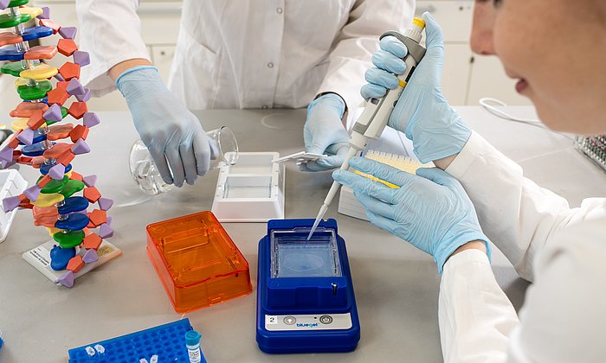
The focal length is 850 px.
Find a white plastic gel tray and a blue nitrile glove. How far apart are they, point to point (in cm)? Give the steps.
White plastic gel tray: pixel (250, 189), depth ≈ 104.0 cm
Blue nitrile glove: pixel (415, 206), depth ≈ 89.5 cm
Offset in the image plane ≈ 18.5 cm
Depth offset = 104.0 − 89.5 = 14.5 cm
Distance = √(offset in the image plane² + depth offset²) = √(18.5² + 14.5²) = 23.5 cm
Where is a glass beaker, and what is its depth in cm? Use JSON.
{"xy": [153, 175], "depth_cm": 106.4}
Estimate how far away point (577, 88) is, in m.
0.650
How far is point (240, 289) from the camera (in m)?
0.889
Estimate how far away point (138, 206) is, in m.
1.032
